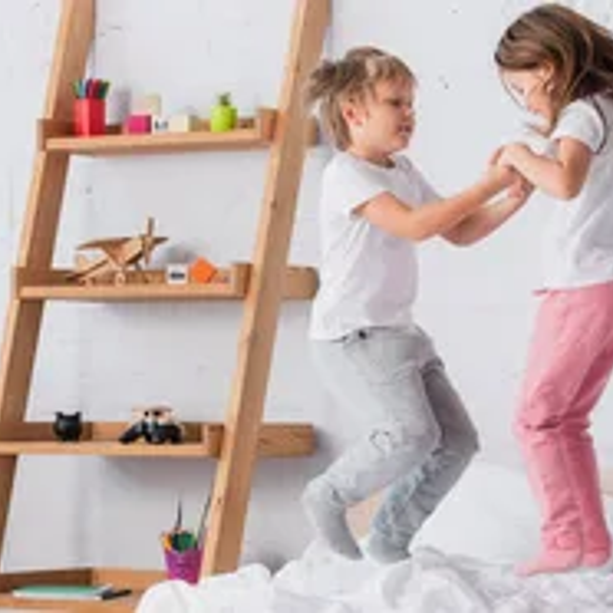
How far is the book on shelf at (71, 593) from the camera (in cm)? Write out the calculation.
Opposite edges: (12, 591), (129, 593)
Actual span: about 20.6 cm
Apparent span = sqrt((129 - 12)^2 + (593 - 591)^2) = 117 px
Focal length: about 2640 px
Depth = focal length * actual span / apparent span = 2640 * 20.6 / 117 = 464.8 cm
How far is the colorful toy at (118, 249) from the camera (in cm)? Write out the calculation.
Opposite edges: (69, 277), (168, 238)
Actual span: about 18.8 cm
Apparent span = sqrt((168 - 69)^2 + (277 - 238)^2) = 106 px
Depth = focal length * actual span / apparent span = 2640 * 18.8 / 106 = 468.2 cm
